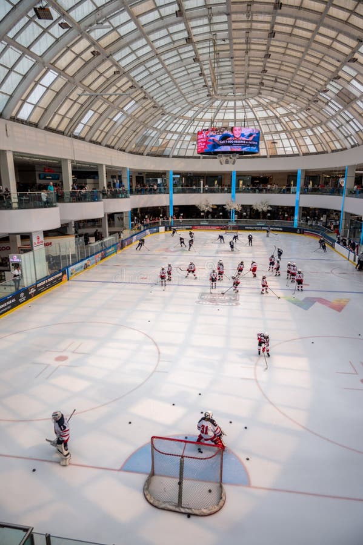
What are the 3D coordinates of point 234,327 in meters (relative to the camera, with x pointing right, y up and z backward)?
(2.15, -2.26, -14.62)

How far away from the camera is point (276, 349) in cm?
1269

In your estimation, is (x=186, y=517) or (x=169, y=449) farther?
(x=169, y=449)

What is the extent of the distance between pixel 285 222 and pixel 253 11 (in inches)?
1088

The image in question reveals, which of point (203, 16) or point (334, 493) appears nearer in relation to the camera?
point (334, 493)

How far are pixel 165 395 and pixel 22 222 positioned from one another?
1341 cm

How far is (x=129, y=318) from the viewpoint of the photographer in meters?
15.6

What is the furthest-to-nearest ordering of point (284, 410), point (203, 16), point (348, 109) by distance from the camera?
1. point (348, 109)
2. point (203, 16)
3. point (284, 410)

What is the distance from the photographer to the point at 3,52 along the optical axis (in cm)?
1720

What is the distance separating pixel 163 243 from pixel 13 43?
21.4 m

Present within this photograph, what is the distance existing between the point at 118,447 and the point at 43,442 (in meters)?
1.74

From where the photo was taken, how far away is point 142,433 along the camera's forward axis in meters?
8.31

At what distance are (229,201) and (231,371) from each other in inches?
1477

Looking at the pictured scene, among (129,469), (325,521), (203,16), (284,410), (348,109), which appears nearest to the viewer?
(325,521)

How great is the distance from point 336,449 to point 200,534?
364 centimetres

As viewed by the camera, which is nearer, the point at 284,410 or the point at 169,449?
the point at 169,449

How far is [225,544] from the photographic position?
18.7ft

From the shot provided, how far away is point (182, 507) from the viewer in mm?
6336

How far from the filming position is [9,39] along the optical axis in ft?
54.2

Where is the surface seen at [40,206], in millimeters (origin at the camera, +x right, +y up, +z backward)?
(-7852, 3672, -20000)

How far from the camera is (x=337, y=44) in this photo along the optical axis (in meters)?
21.2

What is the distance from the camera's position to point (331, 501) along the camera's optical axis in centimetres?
647

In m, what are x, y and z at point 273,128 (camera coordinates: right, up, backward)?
(11.63, 18.25, -45.22)
